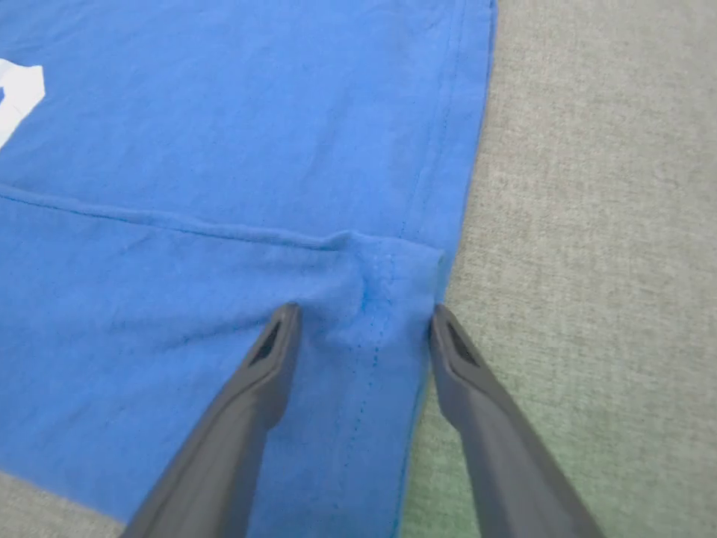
The camera depth at the spot at (507, 101) is 14.9 centimetres.
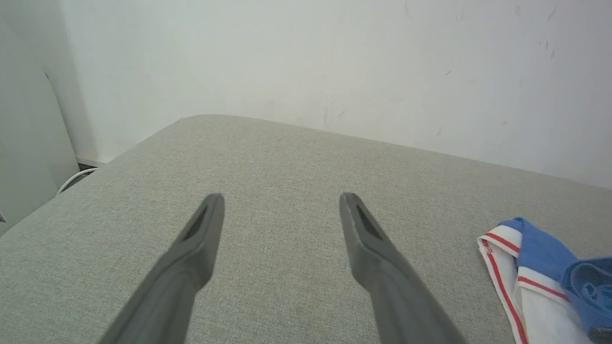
The camera depth at the spot at (177, 210) is 30.5 centimetres.
